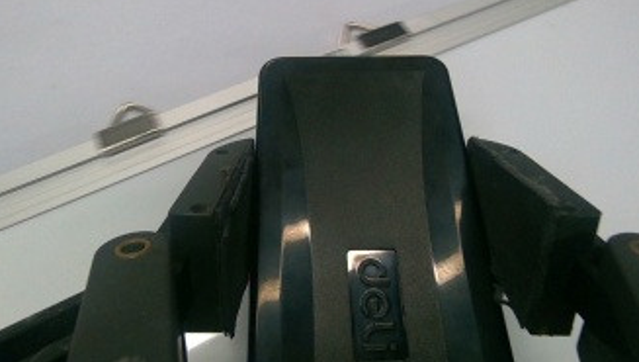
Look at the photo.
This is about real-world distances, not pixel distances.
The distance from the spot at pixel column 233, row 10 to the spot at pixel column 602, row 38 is 0.145 m.
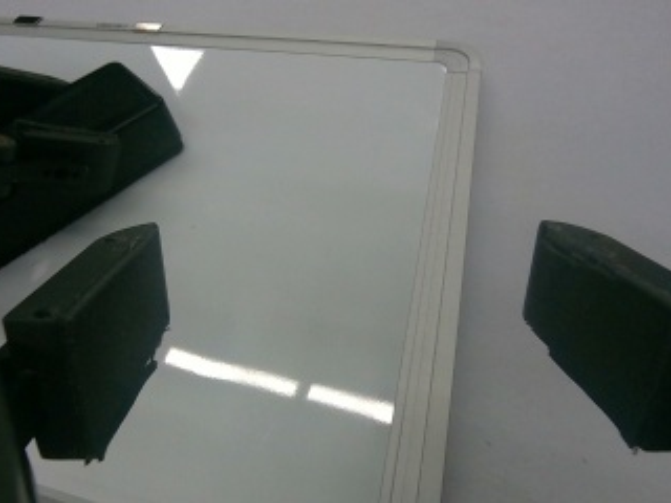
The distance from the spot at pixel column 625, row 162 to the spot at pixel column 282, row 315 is 0.170 m.
